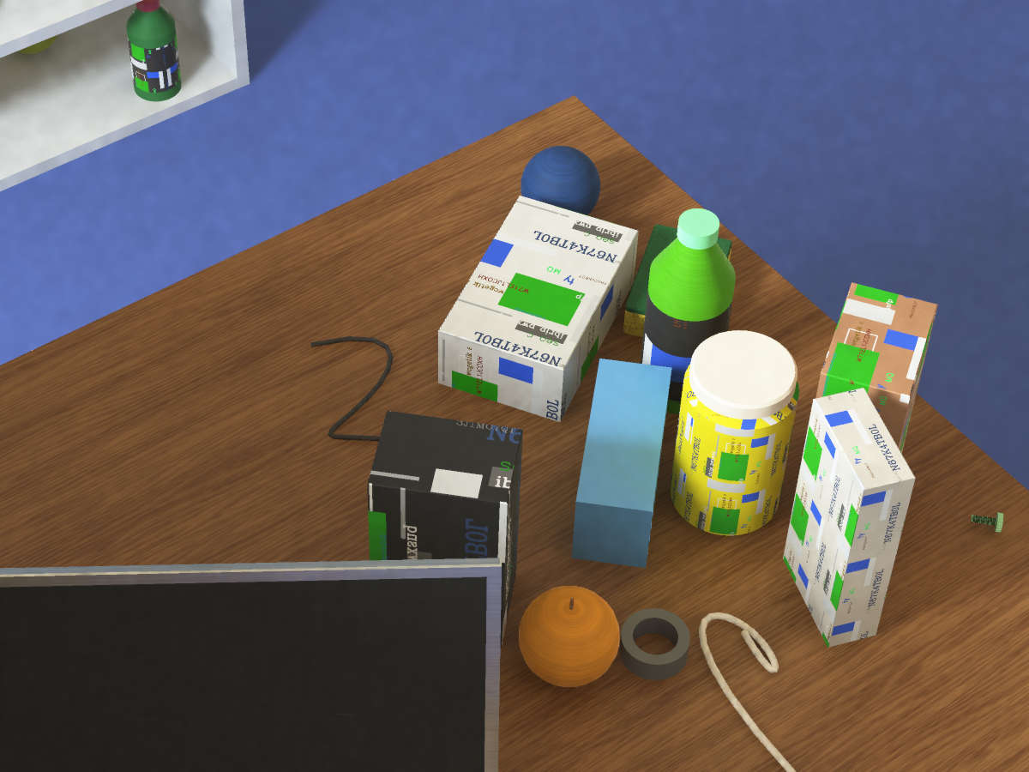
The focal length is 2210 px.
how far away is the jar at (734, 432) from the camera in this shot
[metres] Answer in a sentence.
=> It's about 1.55m away.
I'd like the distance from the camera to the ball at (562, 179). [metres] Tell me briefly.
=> About 1.81m from the camera.
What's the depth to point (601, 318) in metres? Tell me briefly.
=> 1.74m or so.
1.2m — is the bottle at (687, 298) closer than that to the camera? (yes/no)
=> No.
